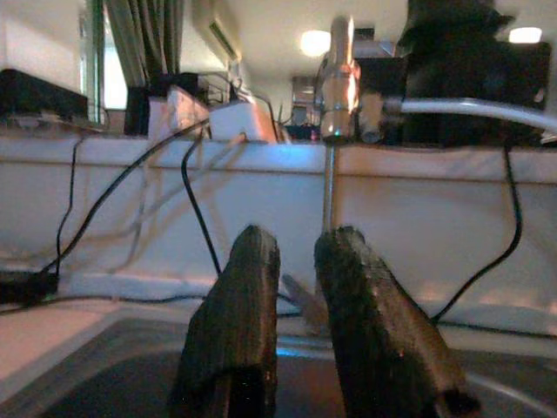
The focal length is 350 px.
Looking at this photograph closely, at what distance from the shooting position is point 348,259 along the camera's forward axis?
8.3cm

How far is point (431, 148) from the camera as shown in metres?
0.424

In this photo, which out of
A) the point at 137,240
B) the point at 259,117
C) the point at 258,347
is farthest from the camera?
the point at 137,240

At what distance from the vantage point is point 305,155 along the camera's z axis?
44.9 cm

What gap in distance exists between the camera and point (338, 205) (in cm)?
46.3

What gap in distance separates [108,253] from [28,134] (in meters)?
0.199

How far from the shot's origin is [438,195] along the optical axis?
44.2cm

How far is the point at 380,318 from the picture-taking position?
0.065 meters

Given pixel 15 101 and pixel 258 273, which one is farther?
pixel 15 101

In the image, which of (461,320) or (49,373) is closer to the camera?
(49,373)

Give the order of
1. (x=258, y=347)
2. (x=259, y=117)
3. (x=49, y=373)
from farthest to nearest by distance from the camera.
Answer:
(x=259, y=117) → (x=49, y=373) → (x=258, y=347)

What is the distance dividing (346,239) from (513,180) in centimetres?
42.6

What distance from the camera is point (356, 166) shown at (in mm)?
445

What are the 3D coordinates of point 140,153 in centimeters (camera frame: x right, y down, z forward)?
(-18.5, -6.8, 46.4)

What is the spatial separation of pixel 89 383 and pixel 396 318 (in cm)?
36.9

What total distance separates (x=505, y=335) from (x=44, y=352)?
0.504 metres

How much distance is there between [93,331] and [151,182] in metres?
0.201

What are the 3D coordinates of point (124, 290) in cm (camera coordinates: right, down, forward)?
(-22.0, 12.2, 49.6)

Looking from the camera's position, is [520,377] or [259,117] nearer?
[520,377]

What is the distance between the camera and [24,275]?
479 mm

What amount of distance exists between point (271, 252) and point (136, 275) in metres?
0.473

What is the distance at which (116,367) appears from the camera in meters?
0.357

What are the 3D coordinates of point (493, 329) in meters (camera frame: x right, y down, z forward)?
(0.258, 0.150, 0.414)
